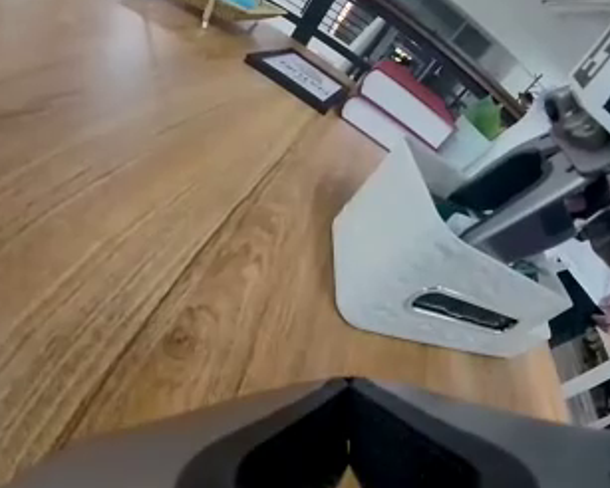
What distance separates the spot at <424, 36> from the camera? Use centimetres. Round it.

The spot at <424, 36> sits about 74cm away.

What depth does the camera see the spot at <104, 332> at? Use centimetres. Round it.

Close to 13cm.

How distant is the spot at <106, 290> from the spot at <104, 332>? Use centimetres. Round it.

2cm

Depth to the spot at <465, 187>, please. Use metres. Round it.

About 0.23m.

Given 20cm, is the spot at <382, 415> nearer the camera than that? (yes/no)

Yes

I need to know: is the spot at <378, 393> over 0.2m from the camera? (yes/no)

No

